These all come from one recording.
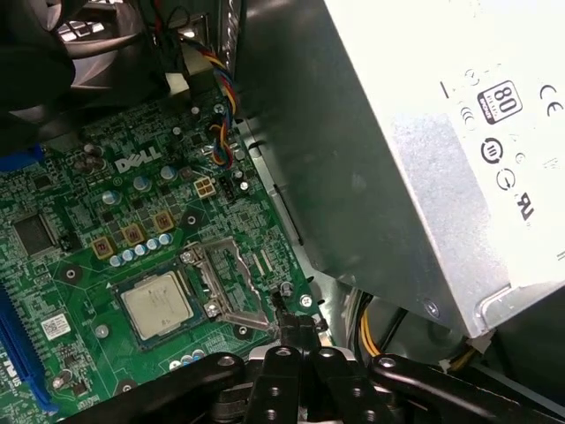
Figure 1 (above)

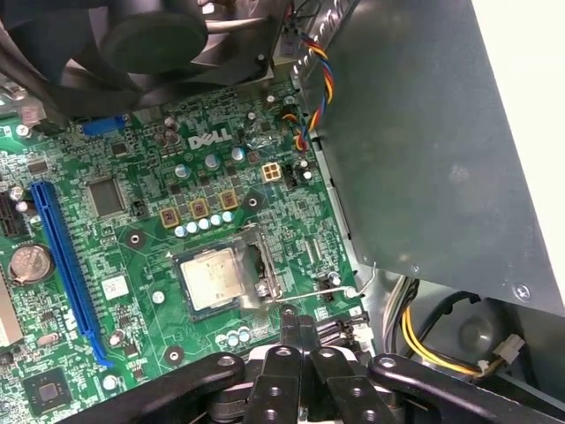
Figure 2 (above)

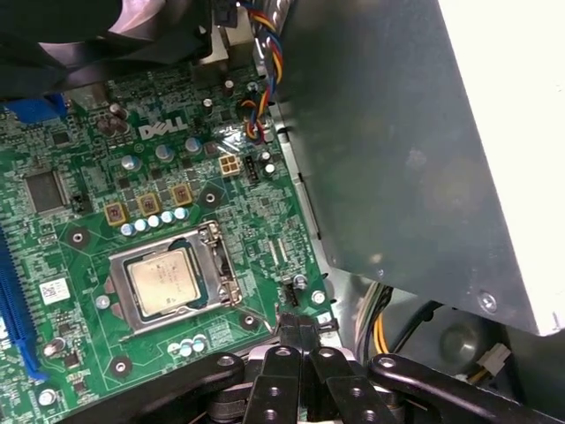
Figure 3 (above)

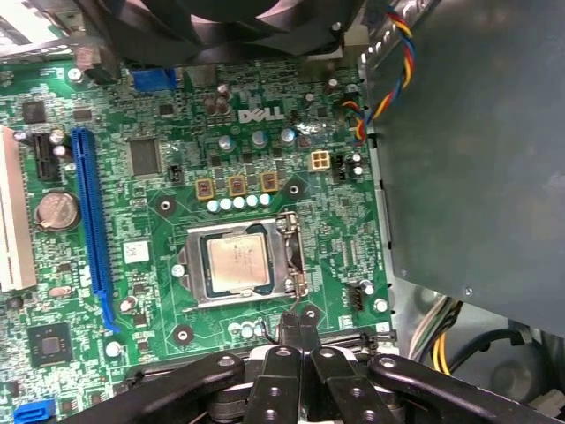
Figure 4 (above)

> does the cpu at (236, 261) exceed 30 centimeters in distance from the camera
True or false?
False
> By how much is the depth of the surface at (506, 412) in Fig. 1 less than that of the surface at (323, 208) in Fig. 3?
12.2 centimeters
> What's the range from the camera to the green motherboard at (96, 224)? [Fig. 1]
20.4 centimeters
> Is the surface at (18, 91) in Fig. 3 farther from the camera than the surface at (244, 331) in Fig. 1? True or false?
False
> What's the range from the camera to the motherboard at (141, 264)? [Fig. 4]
19.9 centimeters
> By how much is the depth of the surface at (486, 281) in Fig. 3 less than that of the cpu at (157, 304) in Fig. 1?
11.5 centimeters
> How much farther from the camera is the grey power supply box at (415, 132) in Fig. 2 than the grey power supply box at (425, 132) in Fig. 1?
5.2 centimeters
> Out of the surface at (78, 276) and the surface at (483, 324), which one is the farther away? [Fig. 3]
The surface at (483, 324)
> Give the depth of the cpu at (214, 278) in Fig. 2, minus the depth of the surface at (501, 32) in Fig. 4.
10.1 centimeters
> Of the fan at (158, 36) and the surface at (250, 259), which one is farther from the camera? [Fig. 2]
The surface at (250, 259)
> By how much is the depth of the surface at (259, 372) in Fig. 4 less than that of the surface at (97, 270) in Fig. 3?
8.7 centimeters
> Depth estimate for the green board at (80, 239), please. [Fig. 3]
19.0 centimeters
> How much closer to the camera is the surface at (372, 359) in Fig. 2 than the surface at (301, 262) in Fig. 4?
9.6 centimeters
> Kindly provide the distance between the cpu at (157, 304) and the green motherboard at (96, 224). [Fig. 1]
5.9 centimeters
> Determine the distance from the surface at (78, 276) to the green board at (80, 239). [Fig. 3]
2.0 centimeters
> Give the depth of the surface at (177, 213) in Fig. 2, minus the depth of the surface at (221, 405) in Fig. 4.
11.7 centimeters
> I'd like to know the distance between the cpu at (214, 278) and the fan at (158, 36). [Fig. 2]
13.7 centimeters
